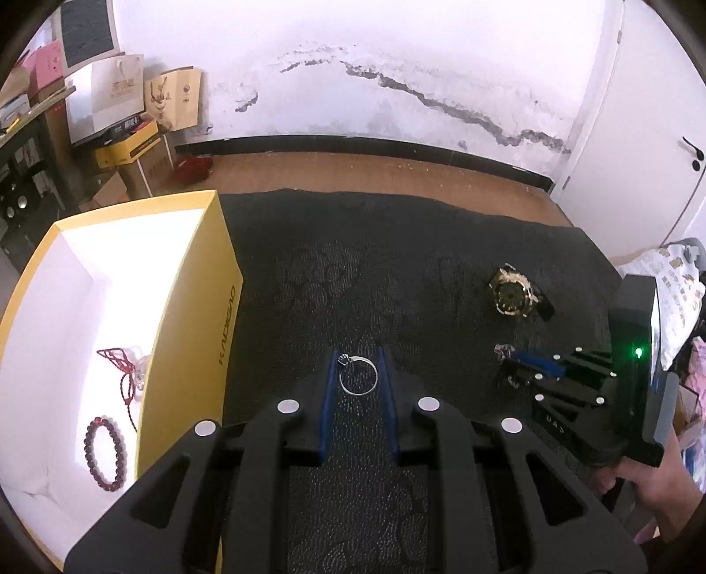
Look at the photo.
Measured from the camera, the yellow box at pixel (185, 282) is 13.6 cm away.
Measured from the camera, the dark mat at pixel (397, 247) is 31.3 cm away.
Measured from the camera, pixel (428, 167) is 140.7 cm away.
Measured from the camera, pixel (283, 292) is 26.1 cm away.
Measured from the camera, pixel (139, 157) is 81.7 cm away.
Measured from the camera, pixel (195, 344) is 14.6 cm away.
